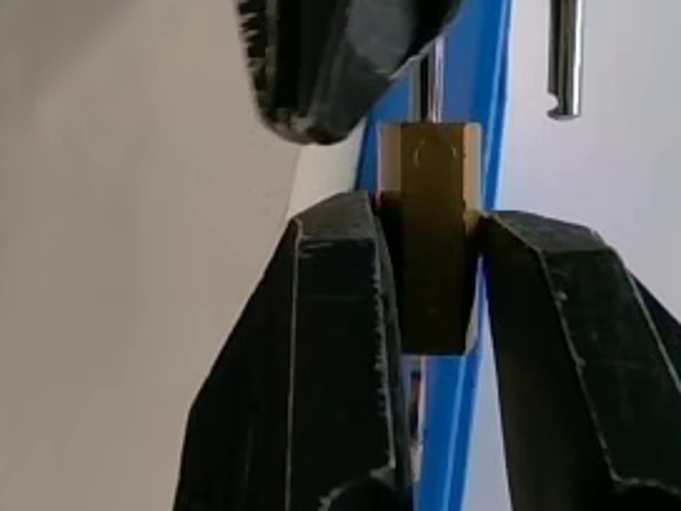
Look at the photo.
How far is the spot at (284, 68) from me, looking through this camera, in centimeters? 8.4cm
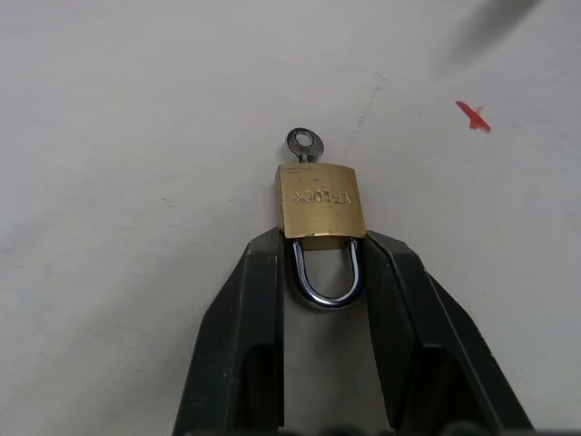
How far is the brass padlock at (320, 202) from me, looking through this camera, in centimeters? 9.3cm
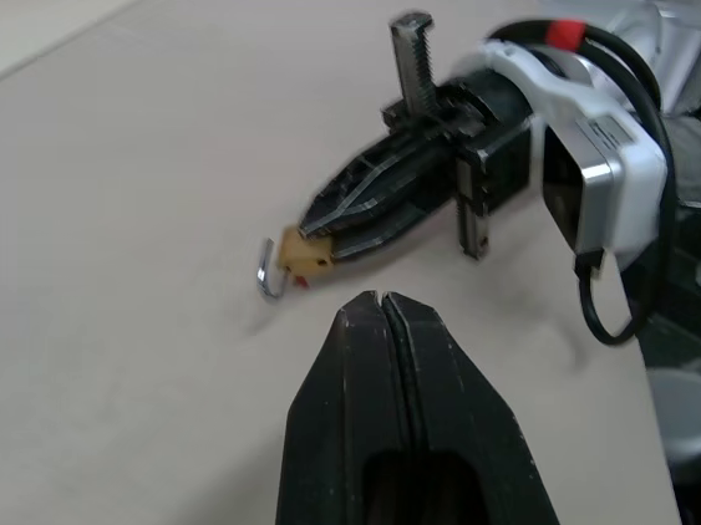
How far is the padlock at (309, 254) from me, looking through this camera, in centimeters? 20.6cm
